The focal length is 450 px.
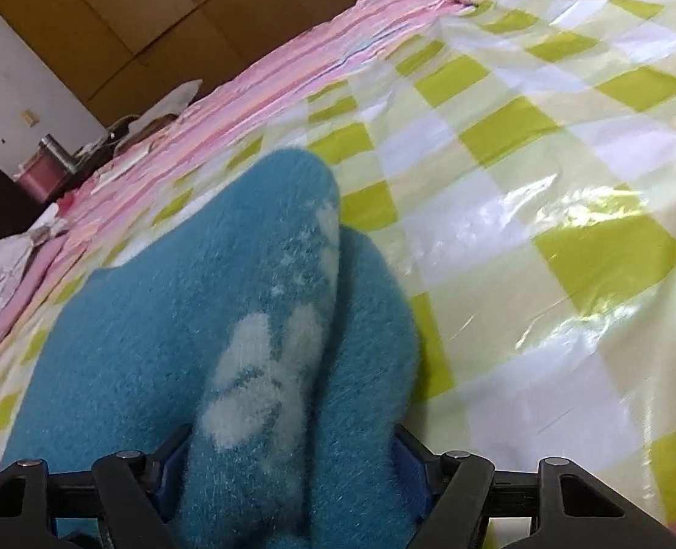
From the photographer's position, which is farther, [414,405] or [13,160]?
[13,160]

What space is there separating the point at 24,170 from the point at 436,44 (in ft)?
5.11

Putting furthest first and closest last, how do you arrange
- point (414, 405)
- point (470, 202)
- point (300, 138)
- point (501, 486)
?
point (300, 138) > point (470, 202) > point (414, 405) > point (501, 486)

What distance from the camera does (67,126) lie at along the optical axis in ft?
6.31

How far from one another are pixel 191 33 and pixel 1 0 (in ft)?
3.74

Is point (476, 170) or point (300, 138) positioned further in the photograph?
point (300, 138)

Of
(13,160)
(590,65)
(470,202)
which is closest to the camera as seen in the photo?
(470,202)

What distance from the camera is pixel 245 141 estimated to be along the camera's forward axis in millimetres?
536

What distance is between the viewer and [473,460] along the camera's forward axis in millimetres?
90

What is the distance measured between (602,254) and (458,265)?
67 millimetres

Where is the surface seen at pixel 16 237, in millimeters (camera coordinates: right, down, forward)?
(-759, -110, 887)

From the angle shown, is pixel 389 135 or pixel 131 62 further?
pixel 131 62

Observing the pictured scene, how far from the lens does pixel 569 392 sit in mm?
135

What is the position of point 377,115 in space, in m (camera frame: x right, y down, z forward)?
(0.036, -0.140, 0.380)

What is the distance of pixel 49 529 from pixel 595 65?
1.234ft

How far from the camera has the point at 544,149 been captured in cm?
22.0

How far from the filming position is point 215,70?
2063 millimetres

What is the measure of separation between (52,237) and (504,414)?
1093 mm

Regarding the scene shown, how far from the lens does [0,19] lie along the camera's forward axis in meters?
1.66

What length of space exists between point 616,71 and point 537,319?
22.1cm

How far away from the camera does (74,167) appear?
1.47 m

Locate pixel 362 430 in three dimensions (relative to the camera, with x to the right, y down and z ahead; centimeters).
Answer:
(0.7, 4.3, 12.0)

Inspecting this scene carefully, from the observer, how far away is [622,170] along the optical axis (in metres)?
0.18
